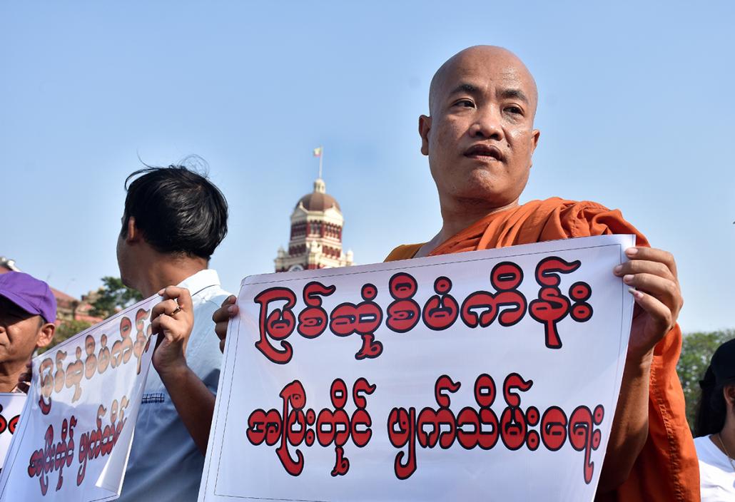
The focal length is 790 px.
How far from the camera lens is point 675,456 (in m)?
1.73

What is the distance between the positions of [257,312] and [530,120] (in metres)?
0.94

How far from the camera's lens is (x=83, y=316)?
5025 centimetres

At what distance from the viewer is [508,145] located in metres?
2.18

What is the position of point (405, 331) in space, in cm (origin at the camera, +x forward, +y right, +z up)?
(189, 9, -19)

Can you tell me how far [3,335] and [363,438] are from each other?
219cm

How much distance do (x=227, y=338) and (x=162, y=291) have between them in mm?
257

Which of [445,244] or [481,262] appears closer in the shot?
[481,262]

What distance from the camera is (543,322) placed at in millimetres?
1716

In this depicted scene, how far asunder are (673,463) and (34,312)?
2.71 meters

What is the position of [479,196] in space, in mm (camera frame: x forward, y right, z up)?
(2215, 314, 153)

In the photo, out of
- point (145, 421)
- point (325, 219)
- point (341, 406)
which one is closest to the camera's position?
point (341, 406)

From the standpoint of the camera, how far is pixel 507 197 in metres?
2.26

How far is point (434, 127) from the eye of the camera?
234cm

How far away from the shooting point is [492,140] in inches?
85.1

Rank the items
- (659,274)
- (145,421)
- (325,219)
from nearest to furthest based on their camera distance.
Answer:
(659,274) < (145,421) < (325,219)

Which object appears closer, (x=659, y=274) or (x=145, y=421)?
(x=659, y=274)

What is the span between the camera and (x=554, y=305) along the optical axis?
172 cm

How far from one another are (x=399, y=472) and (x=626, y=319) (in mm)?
597

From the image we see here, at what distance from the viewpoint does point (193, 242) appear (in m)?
2.81

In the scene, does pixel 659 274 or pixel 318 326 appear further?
pixel 318 326

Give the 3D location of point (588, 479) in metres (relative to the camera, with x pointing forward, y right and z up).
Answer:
(1.53, 0.43, -0.44)

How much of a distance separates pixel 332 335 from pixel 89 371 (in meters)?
1.10
